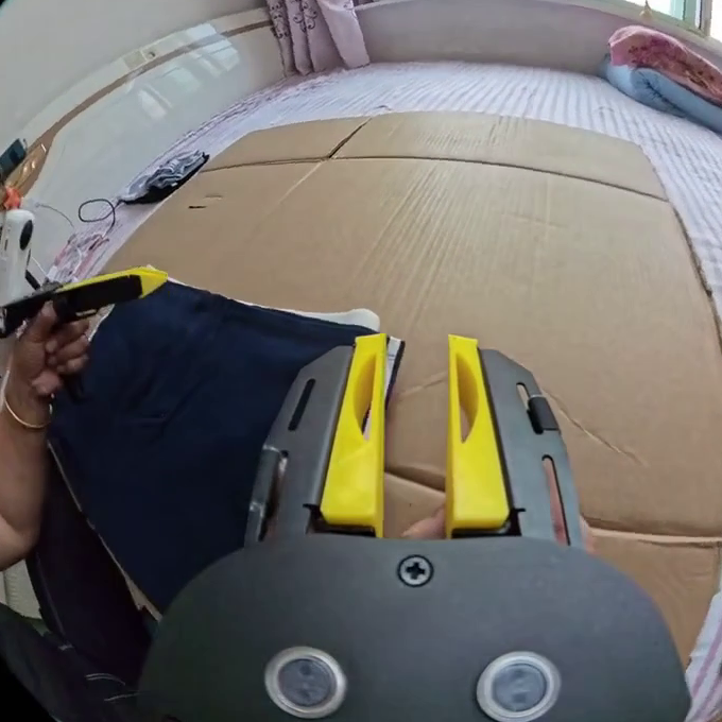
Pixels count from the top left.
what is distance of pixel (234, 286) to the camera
About 51.0 centimetres from the camera.
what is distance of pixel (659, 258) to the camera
About 31.5 centimetres from the camera.
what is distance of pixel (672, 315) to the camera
About 27.1 centimetres from the camera.
